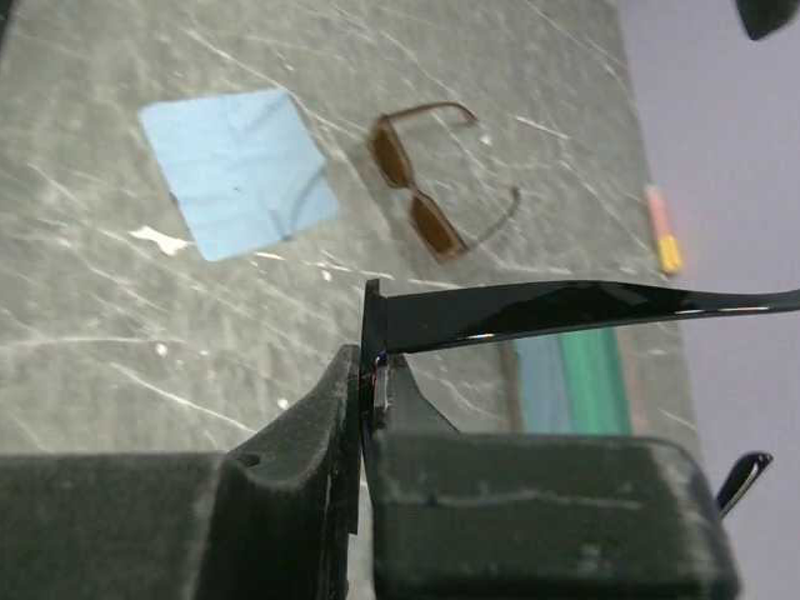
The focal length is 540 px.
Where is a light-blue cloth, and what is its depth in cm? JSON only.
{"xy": [238, 156], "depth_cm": 45.2}
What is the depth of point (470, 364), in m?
0.50
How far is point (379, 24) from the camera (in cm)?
57.5
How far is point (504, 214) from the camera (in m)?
0.57
